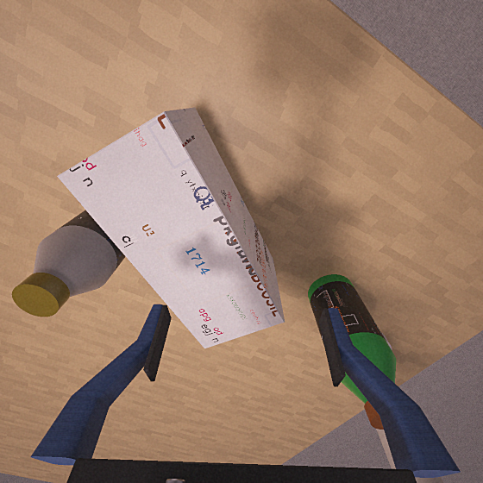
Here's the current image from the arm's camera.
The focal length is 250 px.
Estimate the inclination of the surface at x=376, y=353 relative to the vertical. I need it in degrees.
30

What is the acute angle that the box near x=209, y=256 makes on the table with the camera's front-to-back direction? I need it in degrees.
27

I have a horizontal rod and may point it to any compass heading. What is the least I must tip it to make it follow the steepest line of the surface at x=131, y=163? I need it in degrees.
0

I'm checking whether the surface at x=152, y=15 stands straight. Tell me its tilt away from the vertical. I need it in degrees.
90

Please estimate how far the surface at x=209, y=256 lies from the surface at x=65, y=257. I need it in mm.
107

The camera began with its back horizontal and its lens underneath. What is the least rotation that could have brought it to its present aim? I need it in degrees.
29

